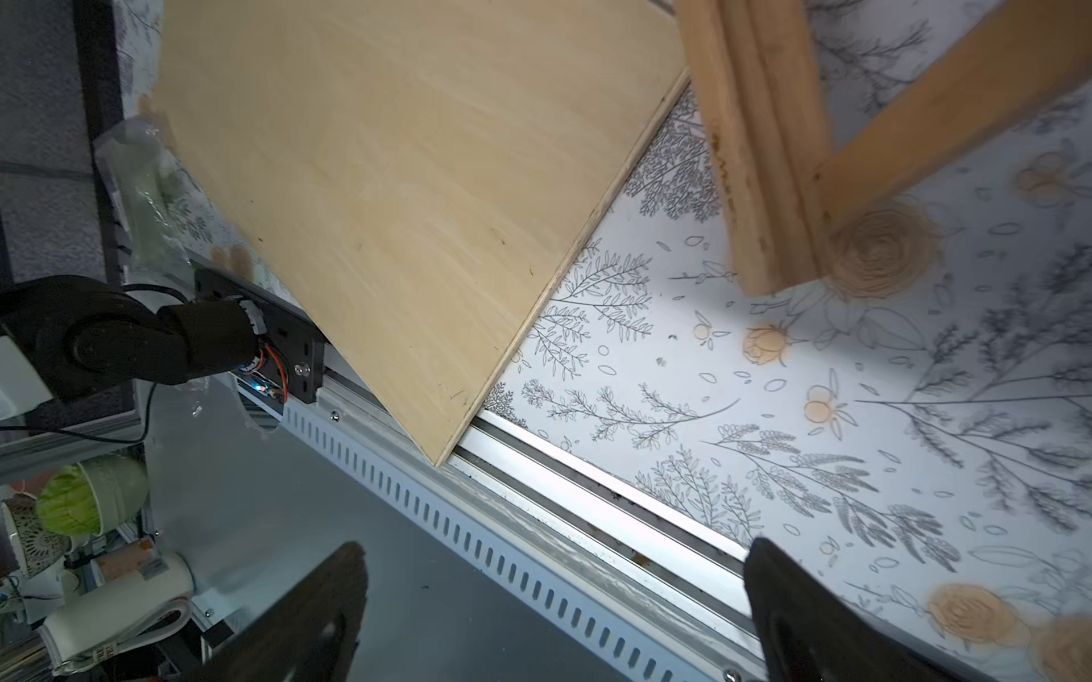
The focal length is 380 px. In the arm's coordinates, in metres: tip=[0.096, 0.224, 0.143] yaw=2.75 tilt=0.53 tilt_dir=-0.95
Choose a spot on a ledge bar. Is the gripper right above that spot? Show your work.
Ledge bar: at (763, 149)
Where the gripper would land: (660, 397)
Gap right in the image ≈ 0.038 m
Gap up in the image ≈ 0.103 m
Image right, in the arm's axes = (cos(yaw), sin(yaw)) = (cos(2.75), sin(2.75)) = (-0.924, 0.382)
Image up, in the arm's axes = (-sin(yaw), cos(yaw)) = (-0.382, -0.924)
Move = gap right × image right + gap up × image up = 0.038 × (-0.924, 0.382) + 0.103 × (-0.382, -0.924) = (-0.074, -0.081) m
Target = tip + move = (0.096, 0.224) + (-0.074, -0.081) = (0.022, 0.143) m
Length of the move = √((-0.074)² + (-0.081)²) = 0.110 m
Lined up (within 0.02 m)? 0.110 ≥ 0.02, so no
